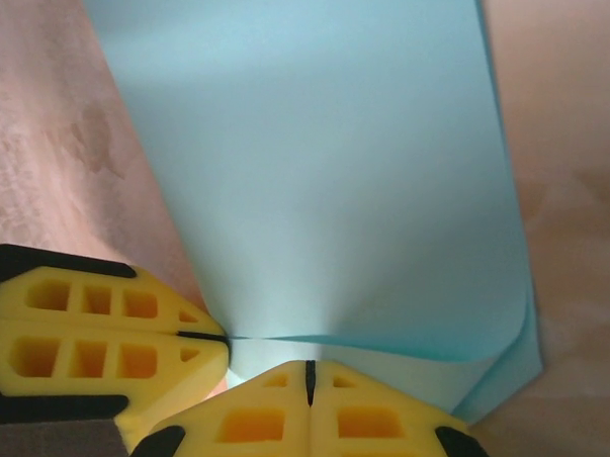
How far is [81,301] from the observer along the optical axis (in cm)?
11.1

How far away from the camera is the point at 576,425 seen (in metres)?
0.061

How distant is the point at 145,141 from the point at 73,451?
0.292 ft

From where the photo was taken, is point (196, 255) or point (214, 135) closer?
point (214, 135)

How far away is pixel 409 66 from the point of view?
6.2 cm

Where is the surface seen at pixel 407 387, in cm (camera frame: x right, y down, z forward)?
(2.1, 3.3, 8.1)

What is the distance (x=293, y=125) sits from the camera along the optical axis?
0.082 m

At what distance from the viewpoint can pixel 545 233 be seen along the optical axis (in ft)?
0.185

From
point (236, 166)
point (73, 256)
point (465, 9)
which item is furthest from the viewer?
point (73, 256)

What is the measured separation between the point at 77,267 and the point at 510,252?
0.116 metres

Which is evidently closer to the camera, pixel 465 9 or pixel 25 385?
pixel 465 9

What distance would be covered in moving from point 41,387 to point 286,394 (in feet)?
0.195

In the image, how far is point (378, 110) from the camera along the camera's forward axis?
6.8 centimetres

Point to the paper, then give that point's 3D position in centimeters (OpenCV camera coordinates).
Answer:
(320, 168), at (0.3, -1.2, 8.1)

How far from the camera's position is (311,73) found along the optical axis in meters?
0.075

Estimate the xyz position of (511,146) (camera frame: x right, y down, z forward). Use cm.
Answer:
(3.0, -1.2, 5.6)

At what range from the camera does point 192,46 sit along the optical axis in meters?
0.097

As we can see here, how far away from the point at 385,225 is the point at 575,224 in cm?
3.0
